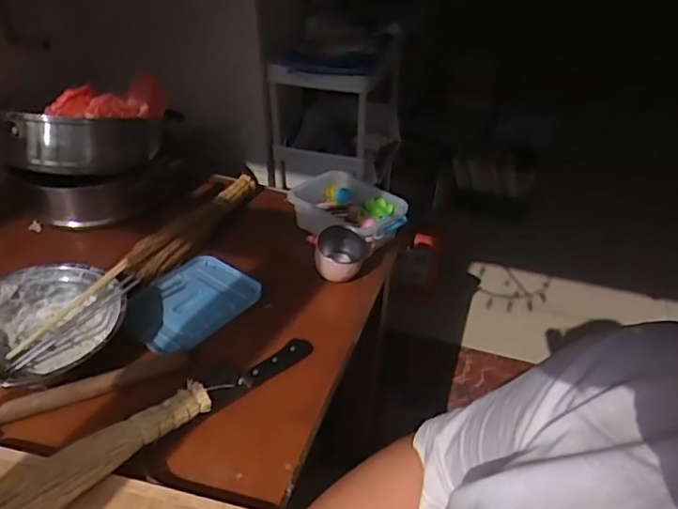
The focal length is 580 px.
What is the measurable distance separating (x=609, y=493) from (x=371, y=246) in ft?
2.465

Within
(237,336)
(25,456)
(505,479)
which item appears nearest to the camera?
(505,479)

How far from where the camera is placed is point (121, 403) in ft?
2.504

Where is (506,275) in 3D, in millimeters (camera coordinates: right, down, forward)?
(626, 79, 2149)

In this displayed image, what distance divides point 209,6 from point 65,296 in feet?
1.901

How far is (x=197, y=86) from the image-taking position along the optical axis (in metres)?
1.240

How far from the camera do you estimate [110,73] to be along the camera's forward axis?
1.221 metres

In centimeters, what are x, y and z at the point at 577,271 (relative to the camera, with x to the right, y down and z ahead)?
(94.6, 6.9, 227.7)

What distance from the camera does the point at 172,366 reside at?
78.5 cm

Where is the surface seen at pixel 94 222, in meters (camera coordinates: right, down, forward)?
(-0.456, -0.060, 1.073)

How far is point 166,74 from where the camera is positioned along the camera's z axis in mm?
1217

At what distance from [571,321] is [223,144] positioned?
1.279 metres

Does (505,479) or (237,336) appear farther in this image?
(237,336)

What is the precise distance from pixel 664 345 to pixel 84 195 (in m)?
0.997

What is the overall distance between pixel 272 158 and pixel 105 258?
1.605 ft

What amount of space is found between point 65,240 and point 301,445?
2.036 feet

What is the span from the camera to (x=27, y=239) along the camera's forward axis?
41.22 inches

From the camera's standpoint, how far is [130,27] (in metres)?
1.147

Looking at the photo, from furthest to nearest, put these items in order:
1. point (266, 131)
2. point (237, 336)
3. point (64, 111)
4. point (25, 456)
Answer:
point (266, 131)
point (64, 111)
point (237, 336)
point (25, 456)

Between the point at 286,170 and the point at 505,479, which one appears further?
the point at 286,170

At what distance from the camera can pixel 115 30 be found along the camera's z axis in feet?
3.785

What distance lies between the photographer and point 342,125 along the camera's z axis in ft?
5.251

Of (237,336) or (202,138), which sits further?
(202,138)
